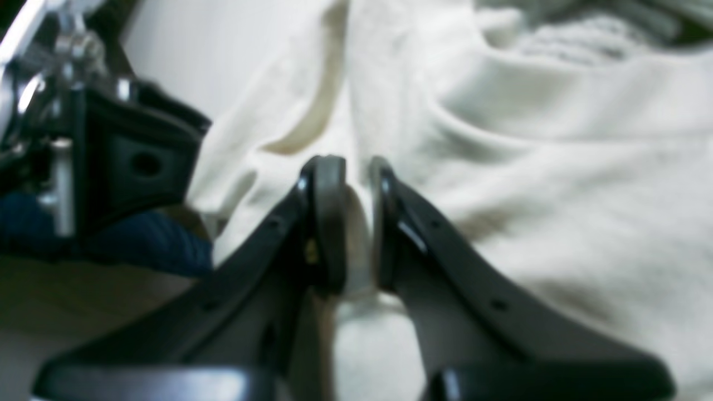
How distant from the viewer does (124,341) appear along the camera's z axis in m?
0.048

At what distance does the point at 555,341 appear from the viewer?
0.157ft

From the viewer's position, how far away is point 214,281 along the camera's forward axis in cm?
6.4

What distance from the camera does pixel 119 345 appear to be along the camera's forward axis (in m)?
0.047
